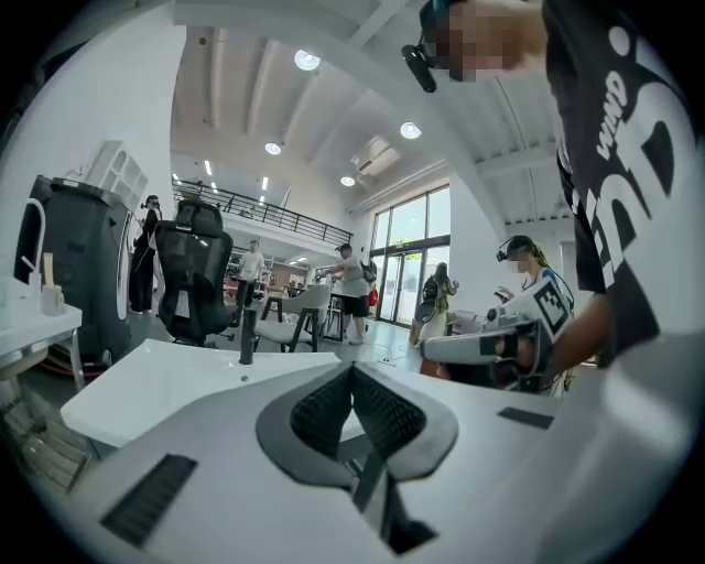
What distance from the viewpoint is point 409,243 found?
4.987 m

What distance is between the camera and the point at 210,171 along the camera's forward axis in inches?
174.56

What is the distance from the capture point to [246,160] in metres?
4.507

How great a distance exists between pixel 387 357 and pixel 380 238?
4.855 meters

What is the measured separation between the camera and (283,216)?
5.352m

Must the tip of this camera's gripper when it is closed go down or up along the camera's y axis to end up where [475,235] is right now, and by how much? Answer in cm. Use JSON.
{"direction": "up", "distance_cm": 108.8}

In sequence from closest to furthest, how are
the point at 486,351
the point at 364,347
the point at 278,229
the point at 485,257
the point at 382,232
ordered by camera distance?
the point at 486,351, the point at 364,347, the point at 485,257, the point at 278,229, the point at 382,232

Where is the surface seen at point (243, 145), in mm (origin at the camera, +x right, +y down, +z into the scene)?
(-3673, -4695, 4156)

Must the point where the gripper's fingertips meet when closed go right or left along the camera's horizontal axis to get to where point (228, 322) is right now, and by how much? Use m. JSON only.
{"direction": "left", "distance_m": 0.826}

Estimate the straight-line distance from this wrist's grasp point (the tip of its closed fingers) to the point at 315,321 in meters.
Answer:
0.938

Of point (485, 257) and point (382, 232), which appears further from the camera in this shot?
point (382, 232)

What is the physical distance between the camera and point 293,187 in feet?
17.610

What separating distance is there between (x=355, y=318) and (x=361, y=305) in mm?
241

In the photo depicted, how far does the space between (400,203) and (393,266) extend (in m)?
2.299

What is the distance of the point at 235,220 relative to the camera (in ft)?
14.424

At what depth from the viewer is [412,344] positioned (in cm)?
310.5

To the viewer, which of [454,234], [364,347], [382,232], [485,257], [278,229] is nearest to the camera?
[364,347]

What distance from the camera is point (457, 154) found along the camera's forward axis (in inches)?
51.31

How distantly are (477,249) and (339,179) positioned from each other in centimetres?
535.6

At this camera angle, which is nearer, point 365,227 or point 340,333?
point 340,333

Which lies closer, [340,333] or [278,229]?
[340,333]

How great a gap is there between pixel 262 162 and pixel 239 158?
0.868 metres

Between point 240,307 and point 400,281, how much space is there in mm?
4695

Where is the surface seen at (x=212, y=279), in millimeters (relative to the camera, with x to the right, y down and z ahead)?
(-772, -19, 768)

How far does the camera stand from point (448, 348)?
15.2cm

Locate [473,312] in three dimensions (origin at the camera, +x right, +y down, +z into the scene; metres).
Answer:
(2.455, 0.600, 2.900)

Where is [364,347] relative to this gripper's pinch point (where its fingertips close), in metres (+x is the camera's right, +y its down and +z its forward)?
(0.187, 0.937, 2.324)
